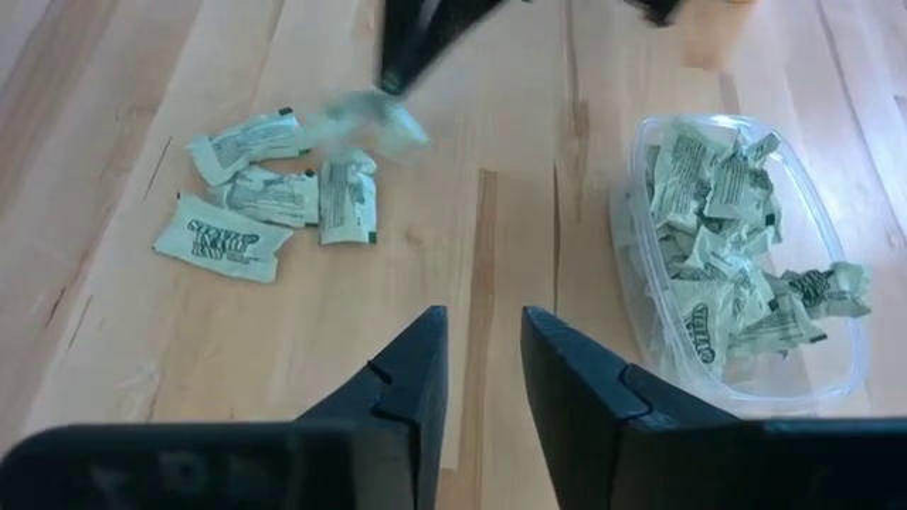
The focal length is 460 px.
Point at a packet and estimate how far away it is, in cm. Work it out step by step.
Position in the image: (213, 238)
Edge pixels: (170, 222), (276, 259)
Size in the image = sqrt((276 - 170)^2 + (259 - 222)^2) = 112 px
True size: about 5.3 cm
Depth = focal length * true size / size in the image = 460 * 5.3 / 112 = 21.8 cm
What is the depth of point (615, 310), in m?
0.238
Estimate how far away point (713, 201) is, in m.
0.209
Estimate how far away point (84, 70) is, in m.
0.245
